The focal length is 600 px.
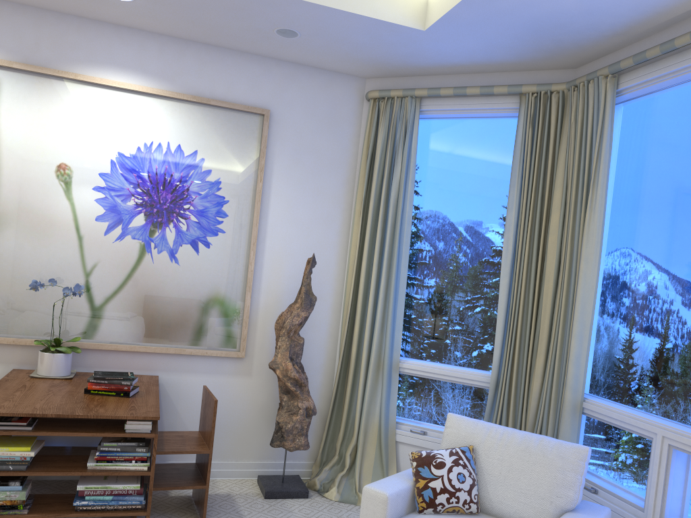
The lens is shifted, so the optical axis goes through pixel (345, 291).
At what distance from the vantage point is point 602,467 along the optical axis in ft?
9.00

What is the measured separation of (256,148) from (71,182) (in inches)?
40.3

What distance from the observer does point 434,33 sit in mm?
2907

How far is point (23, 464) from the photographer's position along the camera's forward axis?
241 cm

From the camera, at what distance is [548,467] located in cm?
240

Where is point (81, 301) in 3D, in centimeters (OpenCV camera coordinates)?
(-144, 5, 326)

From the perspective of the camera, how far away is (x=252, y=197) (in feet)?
11.5

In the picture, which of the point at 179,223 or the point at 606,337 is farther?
the point at 179,223

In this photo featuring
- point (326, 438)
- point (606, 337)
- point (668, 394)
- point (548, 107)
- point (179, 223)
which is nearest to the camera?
point (668, 394)

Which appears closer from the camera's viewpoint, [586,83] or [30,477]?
[586,83]

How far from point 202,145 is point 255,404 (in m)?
1.55

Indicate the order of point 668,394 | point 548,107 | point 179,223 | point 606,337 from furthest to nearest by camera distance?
point 179,223 → point 548,107 → point 606,337 → point 668,394

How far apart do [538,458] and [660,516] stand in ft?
1.79

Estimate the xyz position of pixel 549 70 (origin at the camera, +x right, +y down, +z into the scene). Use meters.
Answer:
(1.10, -1.19, 3.22)

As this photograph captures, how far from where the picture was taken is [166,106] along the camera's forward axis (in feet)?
10.9

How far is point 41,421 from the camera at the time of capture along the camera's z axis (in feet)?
8.36

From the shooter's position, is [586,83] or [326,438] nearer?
[586,83]

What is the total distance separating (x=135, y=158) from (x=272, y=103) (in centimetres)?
85

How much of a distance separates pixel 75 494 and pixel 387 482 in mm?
1329

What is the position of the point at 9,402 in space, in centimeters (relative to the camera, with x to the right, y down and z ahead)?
(-142, 47, 252)

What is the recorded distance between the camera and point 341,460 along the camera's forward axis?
11.8 ft

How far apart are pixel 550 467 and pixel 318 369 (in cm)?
165

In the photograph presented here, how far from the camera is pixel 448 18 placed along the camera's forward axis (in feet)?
8.96
